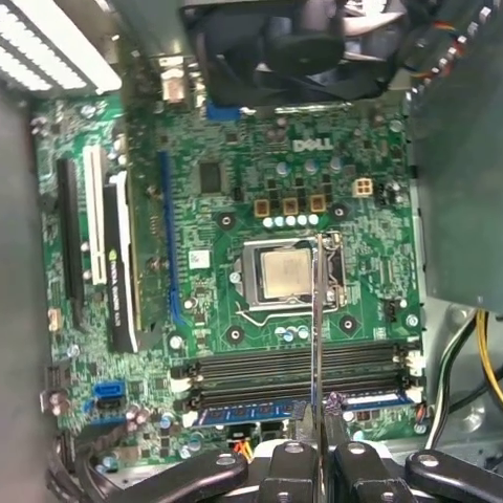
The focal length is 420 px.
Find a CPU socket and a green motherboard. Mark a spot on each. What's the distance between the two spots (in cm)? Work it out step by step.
CPU socket: at (275, 267), depth ~ 26.9 cm
Green motherboard: at (225, 204), depth ~ 27.4 cm
Difference across the image ~ 5.3 cm
Depth difference = 27.4 - 26.9 = 0.5 cm
Total distance = sqrt(difference across the image**2 + depth difference**2) = sqrt(5.3**2 + 0.5**2) = 5.3 cm
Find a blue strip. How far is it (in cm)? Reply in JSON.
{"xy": [162, 156], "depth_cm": 26.3}
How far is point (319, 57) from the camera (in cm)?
17.9
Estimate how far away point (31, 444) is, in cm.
24.3
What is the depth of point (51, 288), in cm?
26.6
